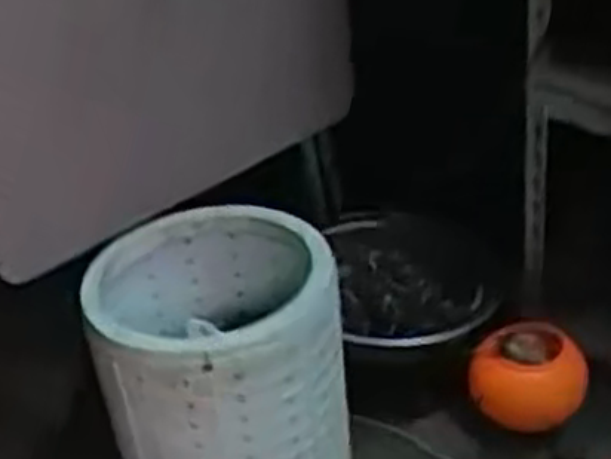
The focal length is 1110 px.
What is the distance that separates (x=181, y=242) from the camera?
1405mm

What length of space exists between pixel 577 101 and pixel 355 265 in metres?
0.41

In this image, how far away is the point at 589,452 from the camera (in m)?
1.51

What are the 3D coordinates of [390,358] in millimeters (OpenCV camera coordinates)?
(114, 175, 1509)

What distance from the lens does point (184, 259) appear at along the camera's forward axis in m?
1.40

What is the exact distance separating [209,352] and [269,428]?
0.13 meters

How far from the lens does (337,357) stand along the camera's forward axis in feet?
4.17

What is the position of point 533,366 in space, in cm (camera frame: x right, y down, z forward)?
(30.3, 18.5, 153.2)

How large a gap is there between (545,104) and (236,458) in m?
0.58

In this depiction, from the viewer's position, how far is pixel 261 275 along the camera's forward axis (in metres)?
1.40

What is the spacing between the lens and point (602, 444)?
1523mm

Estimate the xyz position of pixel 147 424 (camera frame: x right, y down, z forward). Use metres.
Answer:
(-0.179, 0.221, 1.241)

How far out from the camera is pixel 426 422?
5.443 feet

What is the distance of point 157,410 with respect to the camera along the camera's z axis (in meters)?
1.22

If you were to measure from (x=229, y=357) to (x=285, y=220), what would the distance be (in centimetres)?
26.7

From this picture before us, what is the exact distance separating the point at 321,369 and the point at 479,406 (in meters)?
0.44

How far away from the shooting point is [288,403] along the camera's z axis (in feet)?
4.05
